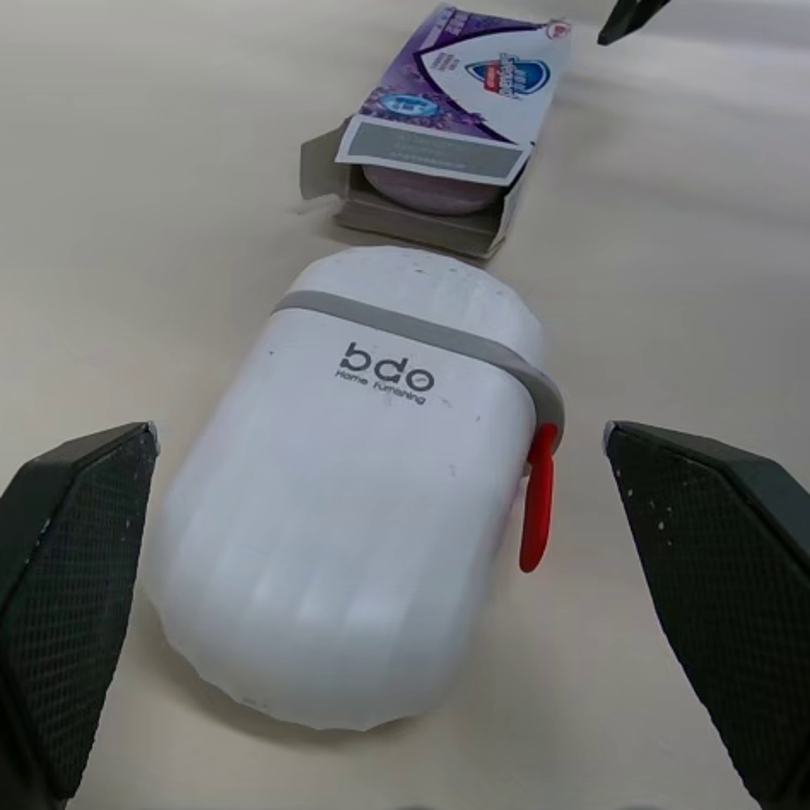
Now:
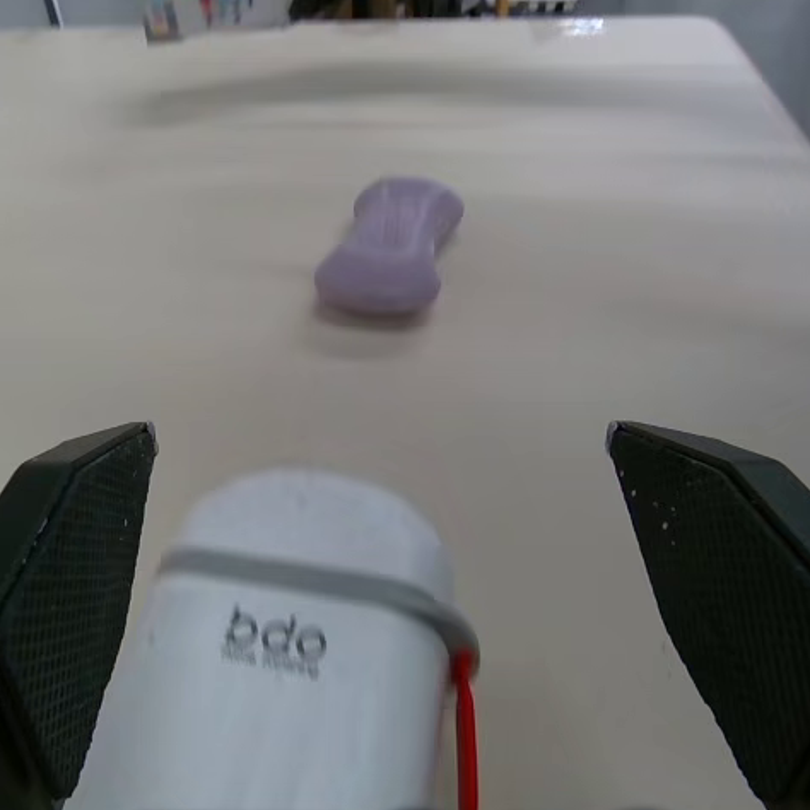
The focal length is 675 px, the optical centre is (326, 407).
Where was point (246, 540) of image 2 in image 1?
[363, 294]
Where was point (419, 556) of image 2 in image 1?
[523, 331]
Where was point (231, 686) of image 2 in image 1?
[344, 399]
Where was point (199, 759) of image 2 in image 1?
[312, 447]
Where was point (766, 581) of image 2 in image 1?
on the gripper
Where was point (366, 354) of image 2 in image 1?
hidden
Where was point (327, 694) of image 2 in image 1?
[430, 418]
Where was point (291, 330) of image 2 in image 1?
hidden
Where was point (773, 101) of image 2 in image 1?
out of view
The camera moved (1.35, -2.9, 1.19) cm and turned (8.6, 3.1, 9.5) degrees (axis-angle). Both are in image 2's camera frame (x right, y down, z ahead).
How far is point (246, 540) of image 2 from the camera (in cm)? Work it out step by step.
Match in image 1: (363, 294)
Lens distortion: small
Corrected for the turn = (363, 294) rotated by (-8.6, -3.1, -9.5) degrees = (316, 395)
Disparity in y = 395 - 540 = -145 px
Pixels from centre = 395 - 407 = -12 px
Depth = (focal length · move down - pixels from centre · move ahead) / disparity = (675 · (-2.9) - (-12) · 1.19) / (-145) = (-1957.5 - (-14.28)) / (-145) = -1943.22 / (-145) = 13.4 cm
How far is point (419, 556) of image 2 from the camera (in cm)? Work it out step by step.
Match in image 1: (523, 331)
Lens distortion: small
Corrected for the turn = (523, 331) rotated by (-8.6, -3.1, -9.5) degrees = (476, 405)
Disparity in y = 405 - 556 = -151 px
Pixels from centre = 405 - 407 = -2 px
Depth = (focal length · move down - pixels from centre · move ahead) / disparity = (675 · (-2.9) - (-2) · 1.19) / (-151) = (-1957.5 - (-2.38)) / (-151) = -1955.12 / (-151) = 12.9 cm
